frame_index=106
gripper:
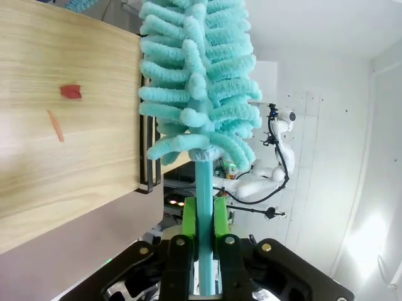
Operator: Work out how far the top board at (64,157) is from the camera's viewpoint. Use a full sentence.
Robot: The distance from the camera to the top board at (64,157) is 18 cm.
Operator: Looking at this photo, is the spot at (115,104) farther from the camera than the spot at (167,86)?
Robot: yes
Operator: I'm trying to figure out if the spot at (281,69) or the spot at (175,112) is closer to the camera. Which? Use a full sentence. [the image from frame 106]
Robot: Comparing the spot at (281,69) with the spot at (175,112), the nearer to the camera is the spot at (175,112).
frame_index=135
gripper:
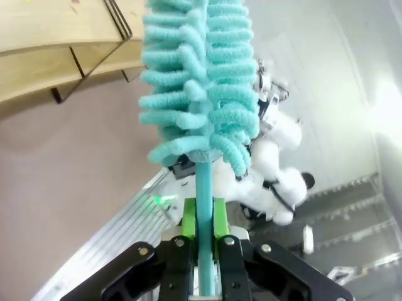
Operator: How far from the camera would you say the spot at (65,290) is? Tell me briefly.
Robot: The spot at (65,290) sits 57 cm from the camera.
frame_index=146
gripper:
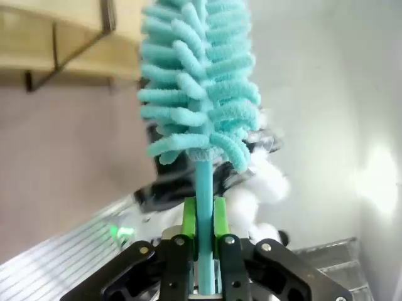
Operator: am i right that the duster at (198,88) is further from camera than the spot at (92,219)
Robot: no
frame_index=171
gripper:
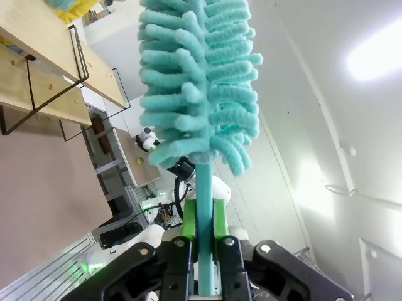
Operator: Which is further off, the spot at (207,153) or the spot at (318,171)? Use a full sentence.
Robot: Between the spot at (207,153) and the spot at (318,171), the object deeper in the scene is the spot at (318,171).
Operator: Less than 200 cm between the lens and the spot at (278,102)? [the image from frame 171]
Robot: no
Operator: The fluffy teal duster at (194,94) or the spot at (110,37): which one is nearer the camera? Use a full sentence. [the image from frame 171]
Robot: The nearer to the camera, of the fluffy teal duster at (194,94) and the spot at (110,37), is the fluffy teal duster at (194,94).
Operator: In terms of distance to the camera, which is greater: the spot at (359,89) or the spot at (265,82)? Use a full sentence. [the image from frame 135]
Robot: Of the spot at (359,89) and the spot at (265,82), the one sitting further away is the spot at (359,89).
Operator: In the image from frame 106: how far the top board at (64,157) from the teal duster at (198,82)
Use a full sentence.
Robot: Between the top board at (64,157) and the teal duster at (198,82), the distance is 15 cm.
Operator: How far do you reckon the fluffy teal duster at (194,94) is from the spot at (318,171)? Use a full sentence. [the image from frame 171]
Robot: The distance separating the fluffy teal duster at (194,94) and the spot at (318,171) is roughly 280 cm.
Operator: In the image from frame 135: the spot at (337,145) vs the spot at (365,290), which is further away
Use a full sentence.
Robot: Of the spot at (337,145) and the spot at (365,290), the more remote from the camera is the spot at (337,145).
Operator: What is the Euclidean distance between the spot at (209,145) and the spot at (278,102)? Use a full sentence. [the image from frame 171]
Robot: In the real scene, the spot at (209,145) and the spot at (278,102) are separated by 306 cm, point to point.
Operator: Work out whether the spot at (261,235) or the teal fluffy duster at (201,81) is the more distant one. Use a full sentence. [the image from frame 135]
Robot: Seen from the camera, of the spot at (261,235) and the teal fluffy duster at (201,81) the further one is the spot at (261,235).
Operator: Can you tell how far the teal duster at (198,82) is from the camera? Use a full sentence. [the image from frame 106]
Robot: From where the picture was taken, the teal duster at (198,82) is about 10 cm away.
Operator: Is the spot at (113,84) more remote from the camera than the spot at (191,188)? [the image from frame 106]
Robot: no
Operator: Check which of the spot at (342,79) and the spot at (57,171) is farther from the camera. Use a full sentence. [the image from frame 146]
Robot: For the spot at (342,79) versus the spot at (57,171), the deeper object is the spot at (342,79).
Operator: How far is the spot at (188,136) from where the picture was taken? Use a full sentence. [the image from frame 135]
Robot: The estimated depth of the spot at (188,136) from the camera is 11 cm.
